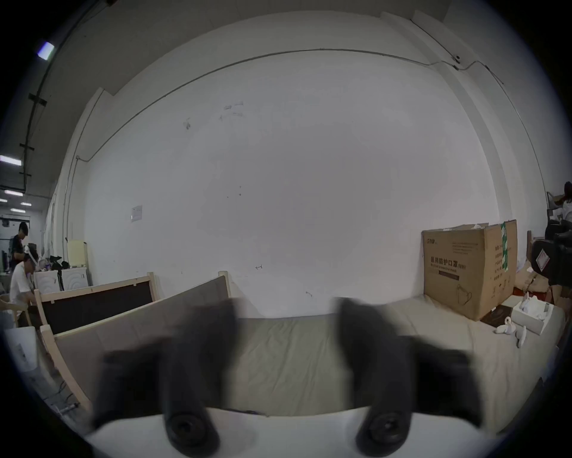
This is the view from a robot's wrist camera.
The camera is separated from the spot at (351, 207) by 112.0 centimetres.
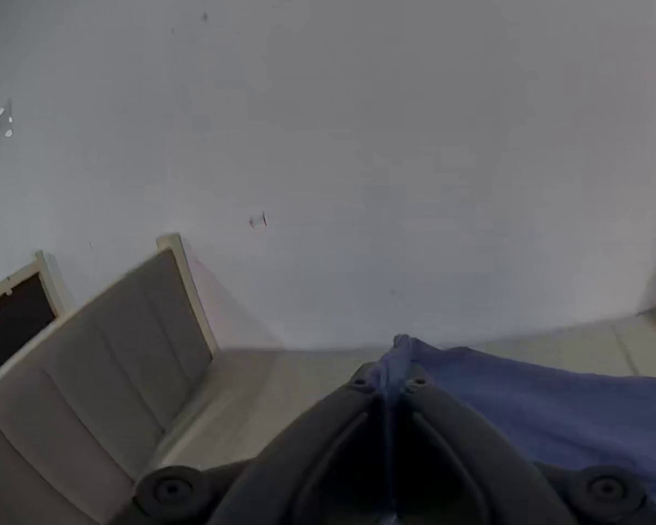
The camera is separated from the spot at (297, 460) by 6.4 centimetres.
